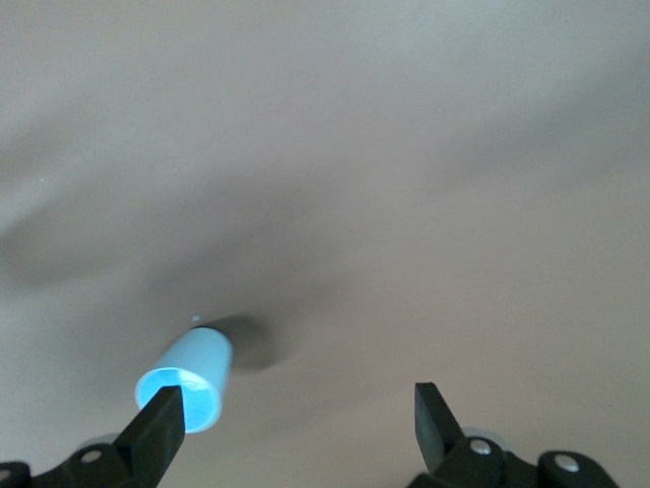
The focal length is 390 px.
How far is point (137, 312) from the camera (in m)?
0.422
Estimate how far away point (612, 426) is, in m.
0.449
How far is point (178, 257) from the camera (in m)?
0.395
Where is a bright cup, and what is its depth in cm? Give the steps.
Location: (195, 365)
Edge pixels: (159, 359), (223, 393)
Size in the image = √((223 − 159)² + (393 − 359)²) = 72 px
True size ≈ 6.7 cm
Depth = focal length × true size ÷ size in the image = 390 × 6.7 ÷ 72 = 36.3 cm
